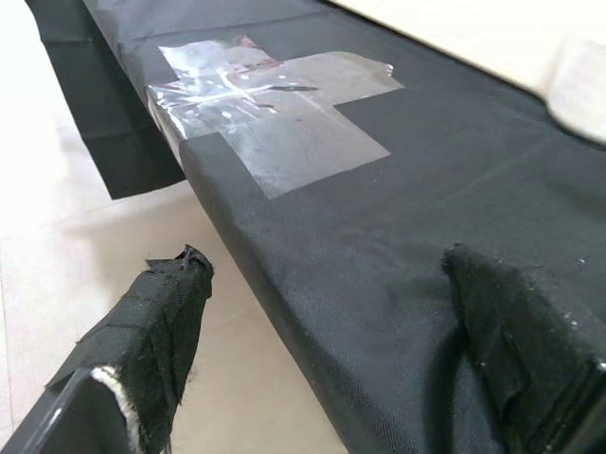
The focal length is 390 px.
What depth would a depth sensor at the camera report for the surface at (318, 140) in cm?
18
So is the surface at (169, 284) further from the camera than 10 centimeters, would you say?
No.
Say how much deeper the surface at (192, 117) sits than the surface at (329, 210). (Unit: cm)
5
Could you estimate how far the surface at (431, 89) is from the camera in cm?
22
